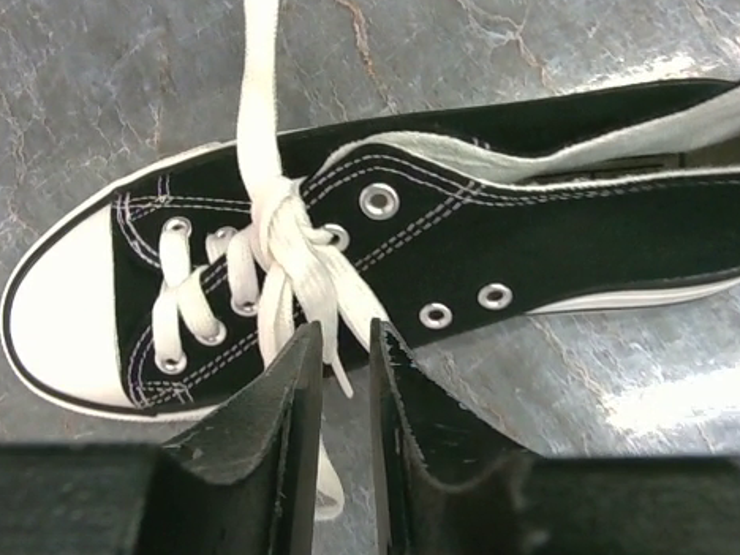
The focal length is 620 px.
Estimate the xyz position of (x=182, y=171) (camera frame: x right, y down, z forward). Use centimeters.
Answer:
(-6.2, -3.5, 20.4)

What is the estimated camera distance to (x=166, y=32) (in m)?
0.235

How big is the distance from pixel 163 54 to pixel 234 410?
0.615 ft

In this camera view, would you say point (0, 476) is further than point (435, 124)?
No

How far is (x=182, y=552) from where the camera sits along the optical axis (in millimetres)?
42

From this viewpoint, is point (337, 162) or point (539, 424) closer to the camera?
point (337, 162)

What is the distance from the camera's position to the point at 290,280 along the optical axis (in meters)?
0.157

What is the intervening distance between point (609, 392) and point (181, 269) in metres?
0.141

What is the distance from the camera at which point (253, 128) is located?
162mm

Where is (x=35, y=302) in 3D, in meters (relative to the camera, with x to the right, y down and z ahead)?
(-0.112, 0.008, 0.203)

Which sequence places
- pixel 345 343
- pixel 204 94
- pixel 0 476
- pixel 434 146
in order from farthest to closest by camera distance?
1. pixel 204 94
2. pixel 345 343
3. pixel 434 146
4. pixel 0 476

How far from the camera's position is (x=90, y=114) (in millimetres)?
243

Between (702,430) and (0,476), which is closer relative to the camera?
(0,476)

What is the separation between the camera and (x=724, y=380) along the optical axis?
7.66 inches

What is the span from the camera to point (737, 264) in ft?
0.528

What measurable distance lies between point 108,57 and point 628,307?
21.2 cm

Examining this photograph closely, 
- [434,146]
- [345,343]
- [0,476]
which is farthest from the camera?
[345,343]

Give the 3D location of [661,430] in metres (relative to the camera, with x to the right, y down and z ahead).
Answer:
(0.092, 0.048, 0.199)

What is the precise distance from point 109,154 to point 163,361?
0.328 feet

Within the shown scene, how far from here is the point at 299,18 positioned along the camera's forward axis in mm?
223

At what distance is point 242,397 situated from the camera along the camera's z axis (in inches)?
3.86

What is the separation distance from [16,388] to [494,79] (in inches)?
8.84

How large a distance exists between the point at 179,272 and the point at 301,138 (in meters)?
0.056
